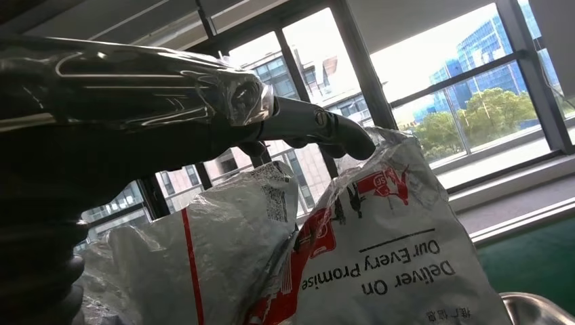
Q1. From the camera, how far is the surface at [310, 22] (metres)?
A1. 1.786 m

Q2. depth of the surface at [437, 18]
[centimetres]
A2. 156.5 cm

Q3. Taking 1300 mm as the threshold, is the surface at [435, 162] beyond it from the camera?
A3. yes

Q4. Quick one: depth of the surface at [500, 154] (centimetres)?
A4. 167.2 cm

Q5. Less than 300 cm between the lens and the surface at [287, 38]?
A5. yes

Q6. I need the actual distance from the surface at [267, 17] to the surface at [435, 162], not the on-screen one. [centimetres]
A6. 134.7 cm

